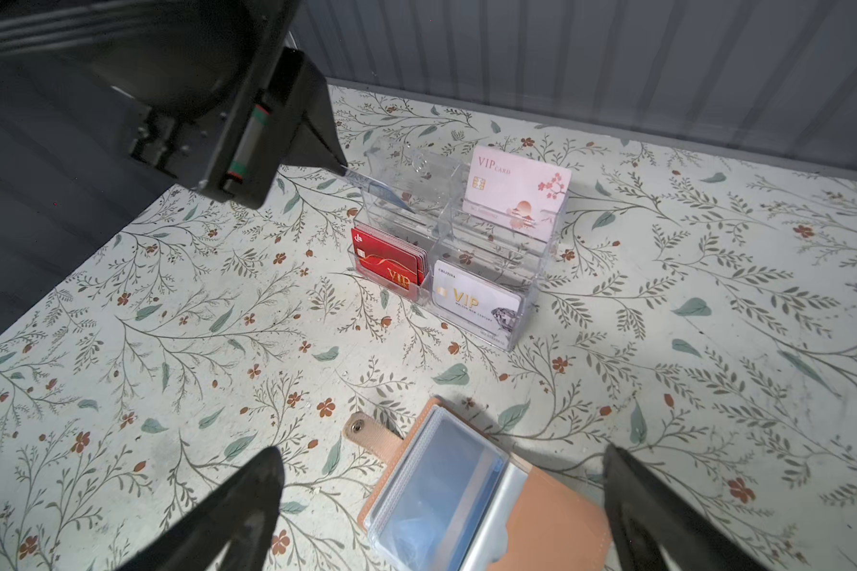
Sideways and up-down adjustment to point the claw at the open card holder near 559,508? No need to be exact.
Adjust 77 mm to the right and 132 mm down.
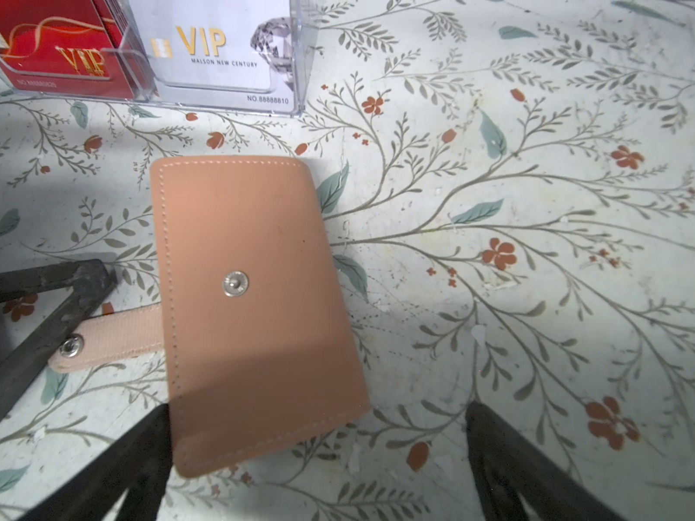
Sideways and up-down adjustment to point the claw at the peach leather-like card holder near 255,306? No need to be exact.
Adjust 23 mm to the left and 24 mm up.
